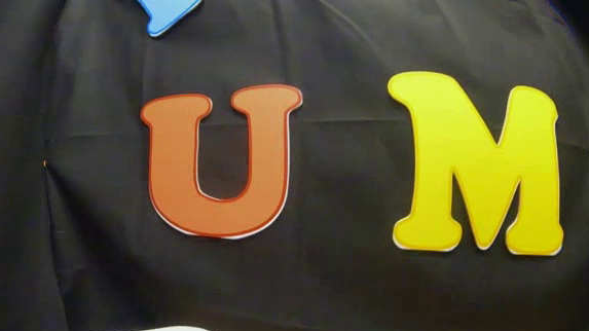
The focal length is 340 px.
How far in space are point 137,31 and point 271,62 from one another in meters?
0.336

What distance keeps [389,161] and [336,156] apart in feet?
0.280

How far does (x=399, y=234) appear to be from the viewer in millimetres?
491

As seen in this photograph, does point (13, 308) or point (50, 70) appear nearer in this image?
point (13, 308)

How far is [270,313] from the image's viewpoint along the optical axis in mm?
509

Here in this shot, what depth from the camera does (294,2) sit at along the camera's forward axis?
0.585 metres

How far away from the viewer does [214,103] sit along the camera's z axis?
0.588m

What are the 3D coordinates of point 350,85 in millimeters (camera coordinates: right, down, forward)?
(103, -151, 543)

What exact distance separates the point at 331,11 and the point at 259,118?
28.4cm

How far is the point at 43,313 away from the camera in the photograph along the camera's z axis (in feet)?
1.748

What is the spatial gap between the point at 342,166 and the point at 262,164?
133mm

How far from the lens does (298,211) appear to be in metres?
0.526

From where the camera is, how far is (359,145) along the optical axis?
1.722 ft

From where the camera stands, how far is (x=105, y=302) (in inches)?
22.89

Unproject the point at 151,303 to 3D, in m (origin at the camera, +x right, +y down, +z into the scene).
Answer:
(-0.270, 0.312, 0.550)

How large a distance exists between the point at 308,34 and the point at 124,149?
0.442 metres

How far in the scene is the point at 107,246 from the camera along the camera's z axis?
0.570 meters

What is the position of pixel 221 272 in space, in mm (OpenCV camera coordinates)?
(-120, 211, 532)

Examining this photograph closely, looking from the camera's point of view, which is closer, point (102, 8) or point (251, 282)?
point (251, 282)

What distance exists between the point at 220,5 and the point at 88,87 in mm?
358

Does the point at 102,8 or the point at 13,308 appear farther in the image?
the point at 102,8
